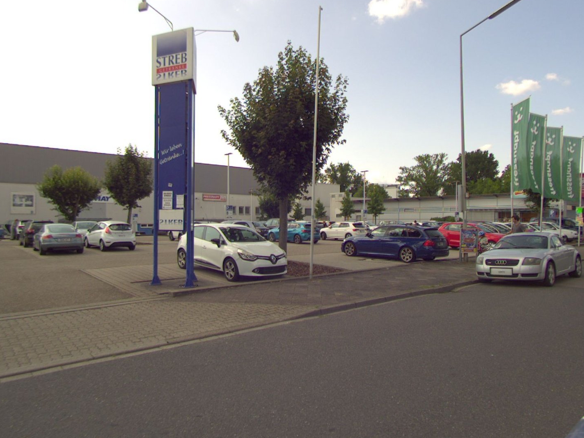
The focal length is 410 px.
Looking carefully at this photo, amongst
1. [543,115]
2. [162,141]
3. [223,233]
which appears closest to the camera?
[162,141]

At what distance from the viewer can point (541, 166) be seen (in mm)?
22310

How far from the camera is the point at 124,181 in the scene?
25303mm

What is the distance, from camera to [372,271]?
12541 millimetres

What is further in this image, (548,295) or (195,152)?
(195,152)

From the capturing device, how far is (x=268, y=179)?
13132 mm

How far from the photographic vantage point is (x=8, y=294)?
8.20 metres

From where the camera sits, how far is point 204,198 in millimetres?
72517

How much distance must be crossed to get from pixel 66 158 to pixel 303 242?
147ft

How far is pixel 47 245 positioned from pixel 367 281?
47.3ft

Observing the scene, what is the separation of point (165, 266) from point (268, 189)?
4113 millimetres

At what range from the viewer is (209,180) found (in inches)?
2888

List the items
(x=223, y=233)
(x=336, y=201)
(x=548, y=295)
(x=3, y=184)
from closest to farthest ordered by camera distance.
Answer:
(x=548, y=295)
(x=223, y=233)
(x=3, y=184)
(x=336, y=201)

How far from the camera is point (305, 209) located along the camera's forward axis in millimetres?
79807

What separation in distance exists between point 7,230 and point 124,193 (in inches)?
518

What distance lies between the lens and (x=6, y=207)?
172 ft

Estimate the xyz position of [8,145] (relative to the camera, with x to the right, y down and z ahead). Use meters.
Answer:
(-38.07, -9.53, 52.40)

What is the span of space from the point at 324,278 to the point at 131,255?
10.7 meters

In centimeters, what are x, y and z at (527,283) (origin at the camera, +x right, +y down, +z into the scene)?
(612, 162, 1102)

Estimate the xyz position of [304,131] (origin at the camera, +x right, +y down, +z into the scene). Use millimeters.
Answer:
(396, -2698, 13068)

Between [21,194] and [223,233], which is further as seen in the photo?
[21,194]

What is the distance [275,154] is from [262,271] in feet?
14.0
